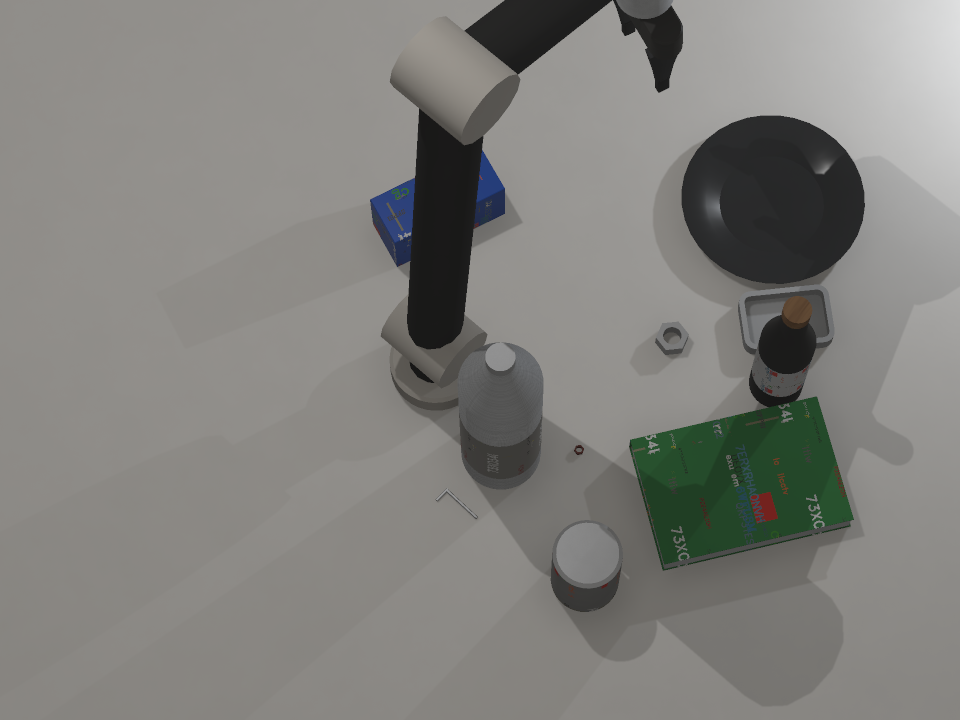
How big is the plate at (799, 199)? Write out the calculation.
Real size ≈ 20.6 cm
Opposite edges: (682, 199), (864, 199)
Apparent size = 864 - 682 = 182 px
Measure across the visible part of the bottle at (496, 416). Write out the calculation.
Real size ≈ 8.4 cm
Opposite edges: (459, 416), (541, 416)
Apparent size = 541 - 459 = 82 px
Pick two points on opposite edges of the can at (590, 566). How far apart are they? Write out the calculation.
Real size ≈ 7.3 cm
Opposite edges: (551, 566), (621, 566)
Apparent size = 621 - 551 = 70 px
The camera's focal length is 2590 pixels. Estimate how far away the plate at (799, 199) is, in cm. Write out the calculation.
Depth = focal length × real size / apparent size = 2590 × 20.6 / 182 = 293.2 cm
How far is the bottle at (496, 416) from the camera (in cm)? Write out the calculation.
Depth = focal length × real size / apparent size = 2590 × 8.4 / 82 = 265.3 cm
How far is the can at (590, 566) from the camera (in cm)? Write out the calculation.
Depth = focal length × real size / apparent size = 2590 × 7.3 / 70 = 270.1 cm
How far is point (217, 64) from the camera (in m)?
3.026
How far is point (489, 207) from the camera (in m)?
2.917
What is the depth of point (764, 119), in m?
2.975
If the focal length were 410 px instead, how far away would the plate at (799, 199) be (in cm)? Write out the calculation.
Depth = focal length × real size / apparent size = 410 × 20.6 / 182 = 46.4 cm
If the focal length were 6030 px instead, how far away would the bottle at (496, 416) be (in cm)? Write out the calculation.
Depth = focal length × real size / apparent size = 6030 × 8.4 / 82 = 617.7 cm
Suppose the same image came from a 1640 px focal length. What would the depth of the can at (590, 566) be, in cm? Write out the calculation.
Depth = focal length × real size / apparent size = 1640 × 7.3 / 70 = 171.0 cm
